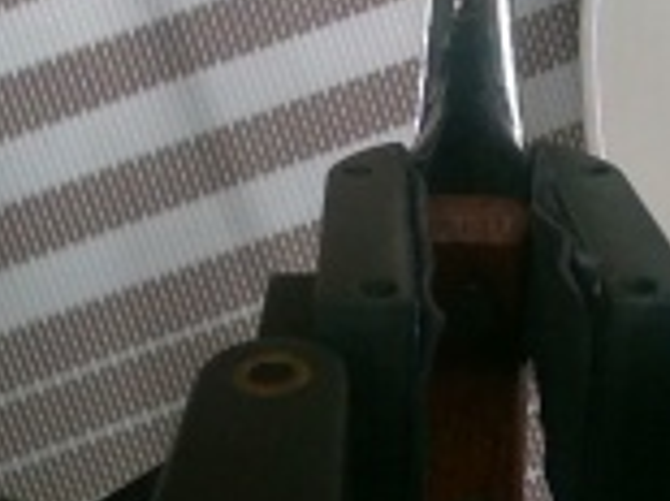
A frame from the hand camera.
Where in the image can you see a striped mat?
column 127, row 140
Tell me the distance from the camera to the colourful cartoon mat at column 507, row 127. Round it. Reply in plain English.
This image doesn't seem to have a colourful cartoon mat in it.
Estimate the distance from the camera to the point at column 244, row 399. Round it. Reply in plain English.
Close to 0.07 m.
